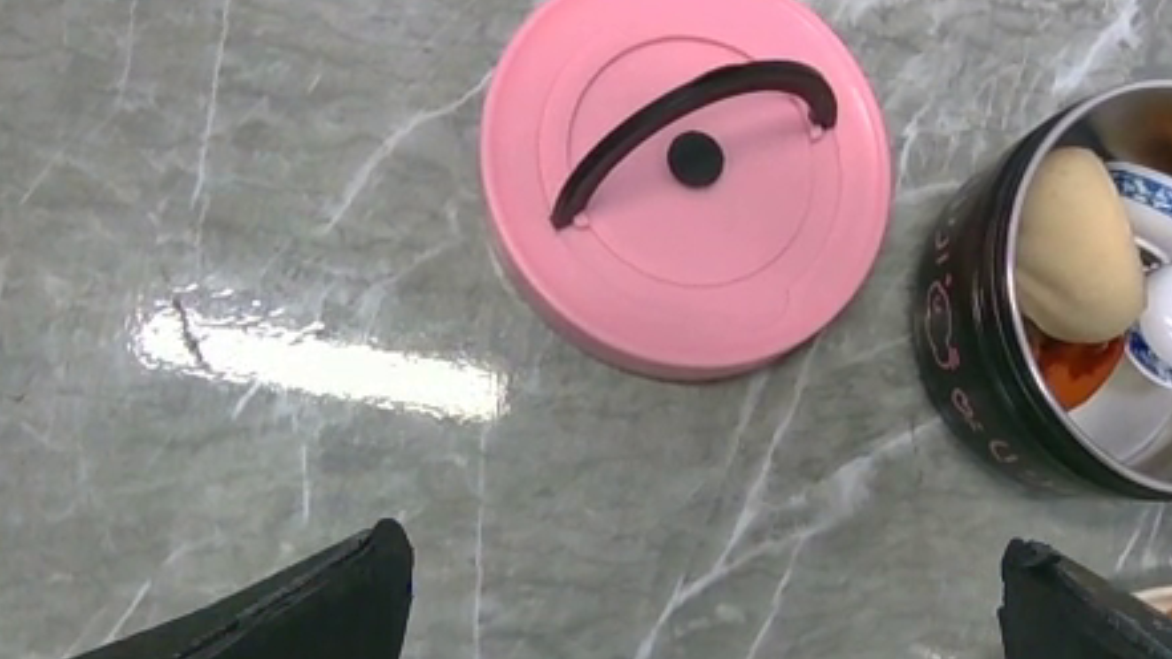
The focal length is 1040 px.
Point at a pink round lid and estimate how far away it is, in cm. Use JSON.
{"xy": [708, 94], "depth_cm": 26.2}
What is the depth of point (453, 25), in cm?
30.4
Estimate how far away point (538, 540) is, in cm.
29.9
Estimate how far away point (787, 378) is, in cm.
32.2
